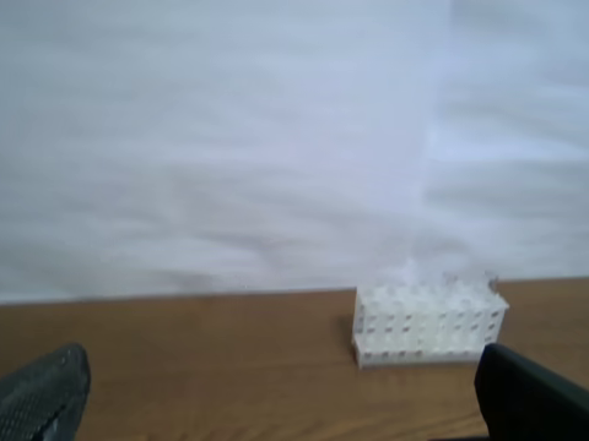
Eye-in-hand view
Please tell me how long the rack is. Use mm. 188 mm
